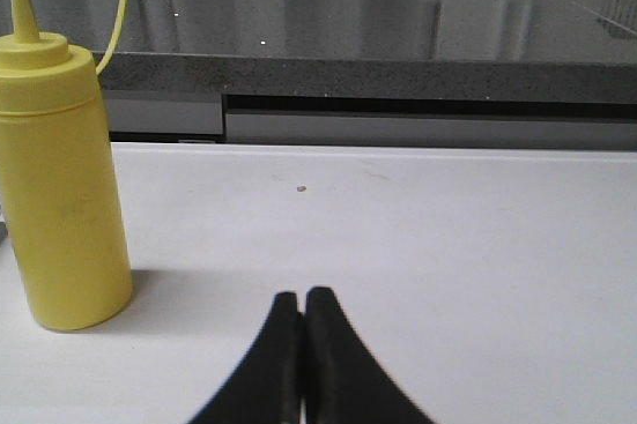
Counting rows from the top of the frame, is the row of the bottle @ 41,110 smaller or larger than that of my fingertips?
The row number is smaller for the bottle @ 41,110.
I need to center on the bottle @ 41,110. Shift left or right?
Hmm, left.
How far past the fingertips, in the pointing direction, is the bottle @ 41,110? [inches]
7.1 inches forward.
